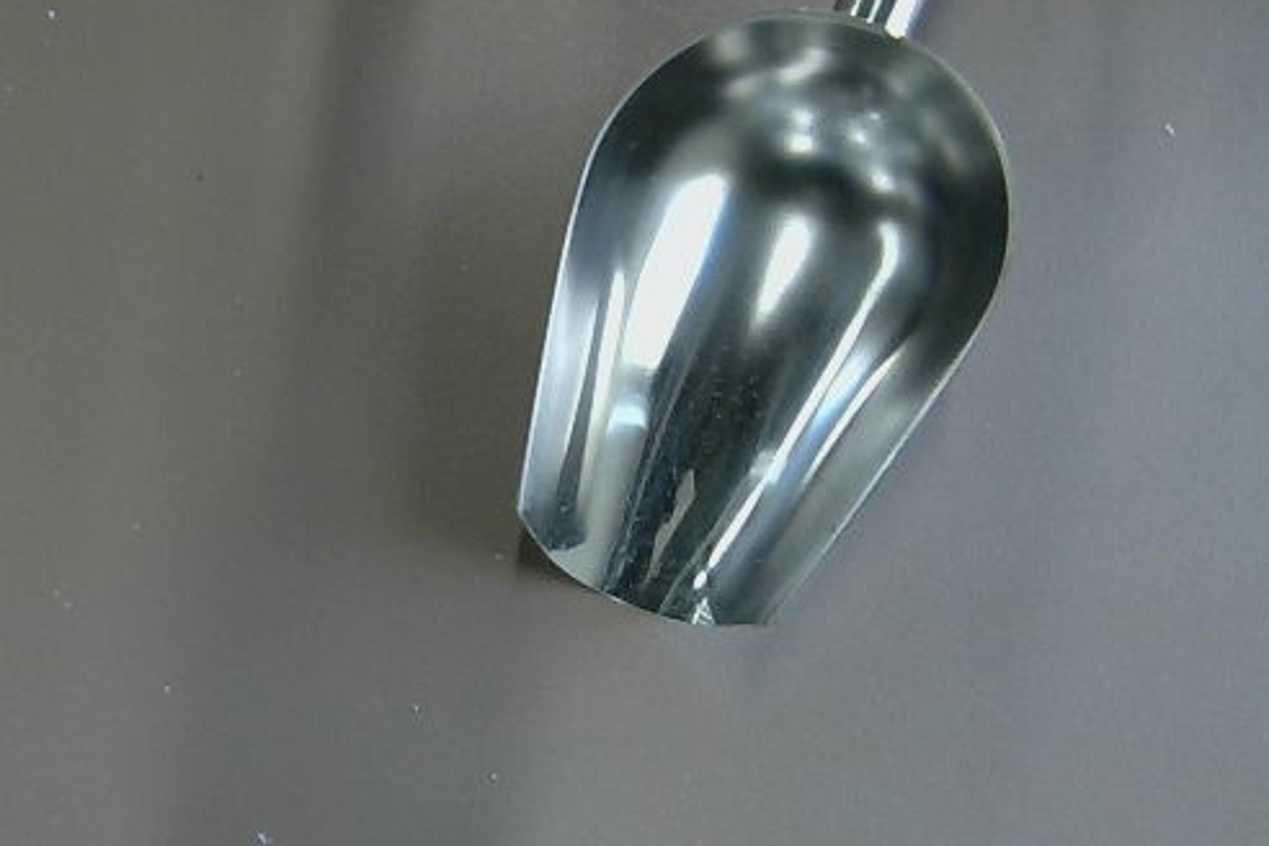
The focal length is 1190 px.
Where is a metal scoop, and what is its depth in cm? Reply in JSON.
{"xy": [772, 328], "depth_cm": 29.2}
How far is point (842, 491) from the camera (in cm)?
28.4
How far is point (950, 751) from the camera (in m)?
0.299
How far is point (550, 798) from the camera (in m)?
0.308
